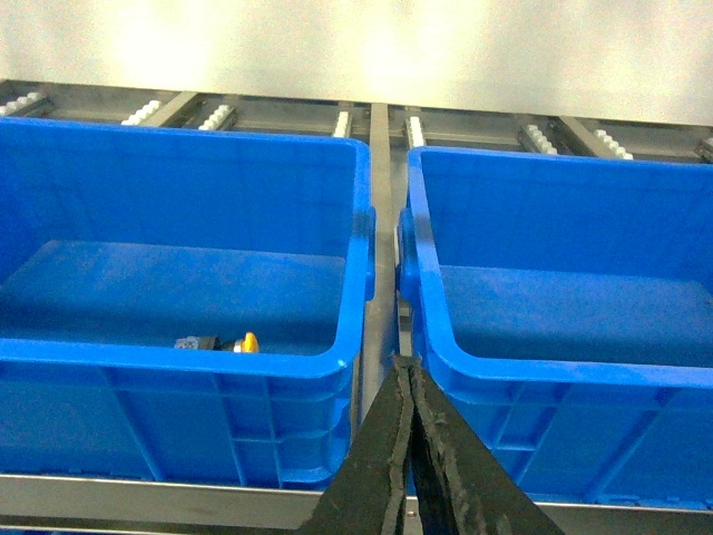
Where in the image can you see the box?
[167, 354]

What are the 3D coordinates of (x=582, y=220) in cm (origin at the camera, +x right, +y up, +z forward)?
(26.1, 7.1, 53.7)

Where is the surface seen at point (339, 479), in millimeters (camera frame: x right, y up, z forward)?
(-4, -30, 67)

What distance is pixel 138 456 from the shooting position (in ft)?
1.014

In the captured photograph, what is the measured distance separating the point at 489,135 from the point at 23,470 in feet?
3.421

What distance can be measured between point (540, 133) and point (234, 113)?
0.714m

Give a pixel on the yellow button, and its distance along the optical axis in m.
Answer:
[248,341], 0.418 m

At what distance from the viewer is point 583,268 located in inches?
22.99

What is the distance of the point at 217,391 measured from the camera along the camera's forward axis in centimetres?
25.4

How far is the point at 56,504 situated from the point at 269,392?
0.231 meters

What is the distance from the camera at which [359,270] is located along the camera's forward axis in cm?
31.3

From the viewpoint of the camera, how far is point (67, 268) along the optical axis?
1.764 feet

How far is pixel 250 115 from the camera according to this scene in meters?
1.076

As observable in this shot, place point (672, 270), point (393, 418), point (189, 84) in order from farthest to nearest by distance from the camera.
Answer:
point (189, 84), point (672, 270), point (393, 418)

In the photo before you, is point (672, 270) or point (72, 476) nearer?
point (72, 476)

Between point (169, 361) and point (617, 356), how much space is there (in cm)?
46.0

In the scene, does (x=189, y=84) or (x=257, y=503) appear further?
(x=189, y=84)

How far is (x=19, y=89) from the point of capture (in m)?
1.051

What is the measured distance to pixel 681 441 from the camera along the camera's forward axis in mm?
289
